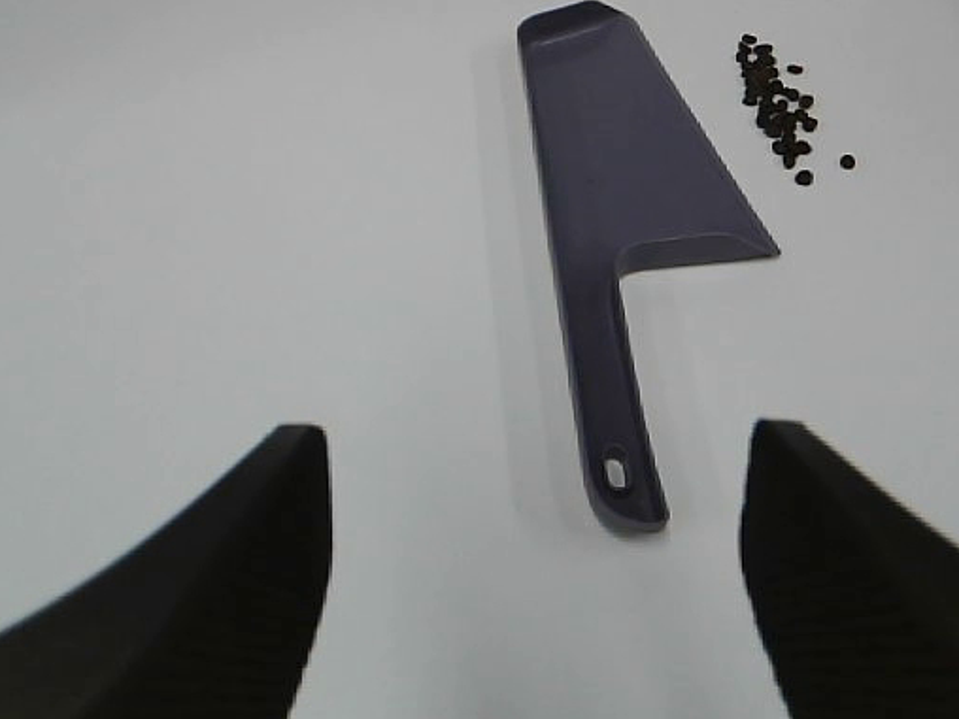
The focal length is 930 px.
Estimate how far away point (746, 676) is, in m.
0.343
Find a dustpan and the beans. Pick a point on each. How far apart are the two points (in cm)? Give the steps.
Dustpan: at (623, 153), depth ≈ 51.0 cm
Beans: at (778, 106), depth ≈ 54.2 cm
Offset in the image plane ≈ 9.8 cm
Depth offset = 54.2 − 51.0 = 3.2 cm
Straight-line distance = √(offset in the image plane² + depth offset²) = √(9.8² + 3.2²) = 10.3 cm
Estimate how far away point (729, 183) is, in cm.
49.8
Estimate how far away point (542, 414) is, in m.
0.417
